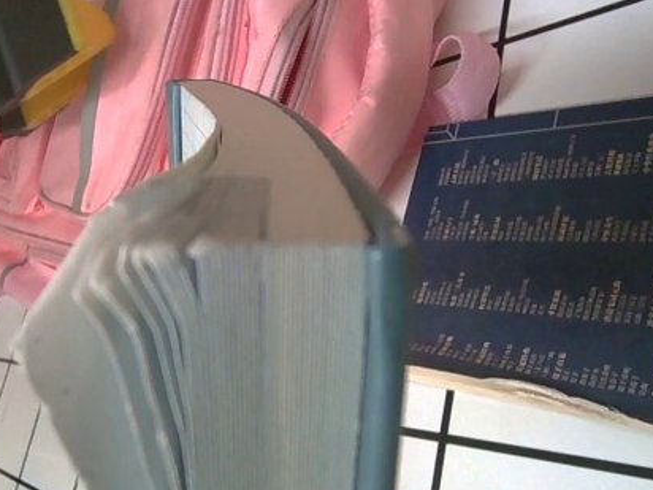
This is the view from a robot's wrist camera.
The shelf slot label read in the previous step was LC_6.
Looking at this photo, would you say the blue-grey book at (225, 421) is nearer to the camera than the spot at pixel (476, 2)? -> Yep
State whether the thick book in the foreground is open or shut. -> Partly open
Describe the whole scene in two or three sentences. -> A thick book with a blue-grey cover fills the foreground, its pages loosely fanned. Behind it, a pink backpack lies across the upper left, and a navy book covered in rows of small light-coloured text lies on the right. White tiles with dark lines are visible beneath, and a black and yellow object sits in the top left corner.
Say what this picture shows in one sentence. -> A thick book with its pages fanned out is seen close up, with a pink backpack and a dark blue book on a white tiled surface behind it.
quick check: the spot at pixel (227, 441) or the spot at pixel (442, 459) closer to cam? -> The spot at pixel (227, 441)
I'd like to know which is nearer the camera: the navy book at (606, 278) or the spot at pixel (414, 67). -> The navy book at (606, 278)
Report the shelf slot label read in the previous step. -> LC_6
